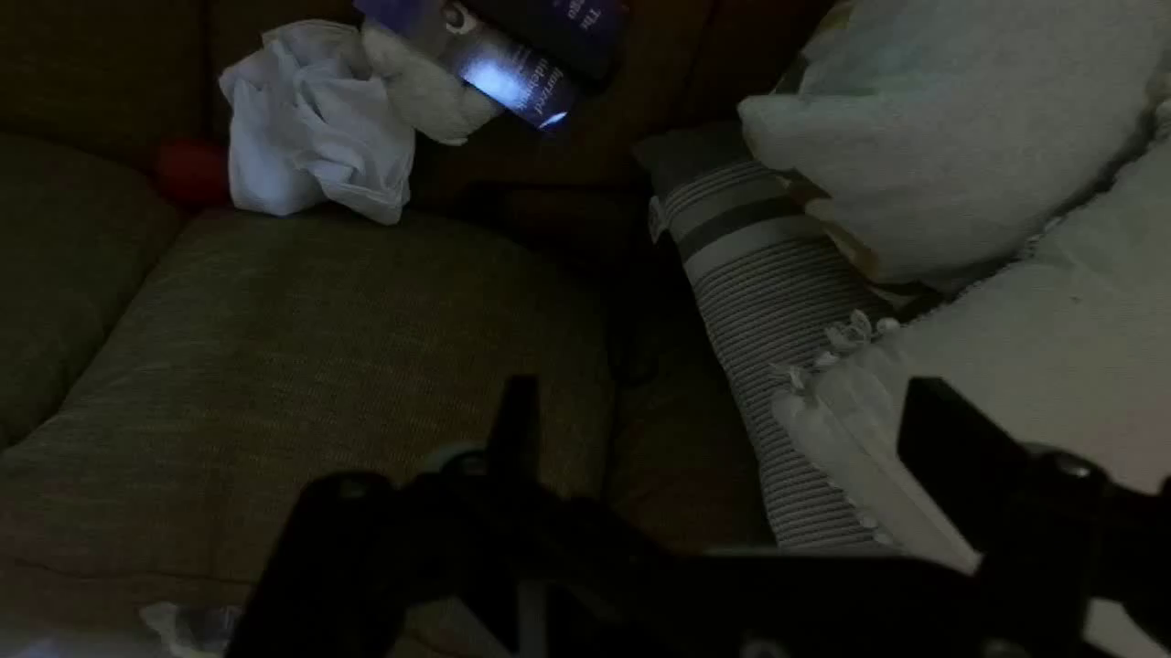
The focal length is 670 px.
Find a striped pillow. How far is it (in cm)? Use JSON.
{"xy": [759, 302], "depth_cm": 64.1}
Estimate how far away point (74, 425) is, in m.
0.60
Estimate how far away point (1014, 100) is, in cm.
44.4
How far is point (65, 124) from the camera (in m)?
0.79
